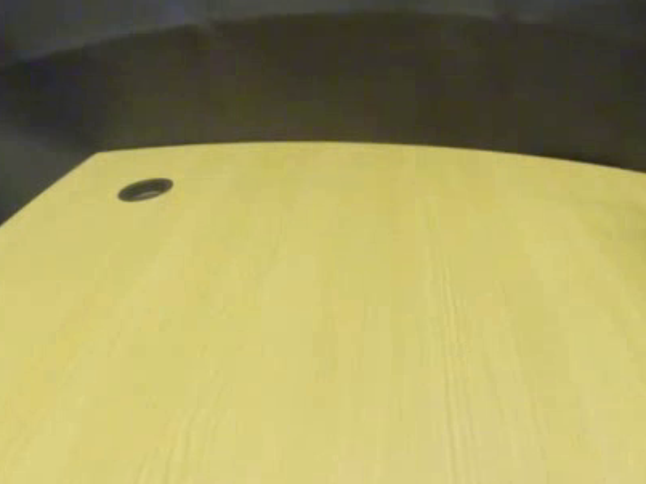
**Please tell me the depth of the light wooden desk near (339, 361) as seen from the camera. Answer in millimetres.**
Approx. 278 mm

**Seen from the camera, which is farther off, the point at (247, 430) or the point at (234, 60)?**
The point at (234, 60)

**How far is the light wooden desk near (339, 361) away from the point at (274, 100)? Answer in millimetres.**
Approx. 430 mm

**Is the point at (589, 146) at less than 1000 mm from the camera? Return a boolean.**
True

**what is distance of the point at (274, 100) to the camera
Answer in millimetres.**
Approx. 603 mm

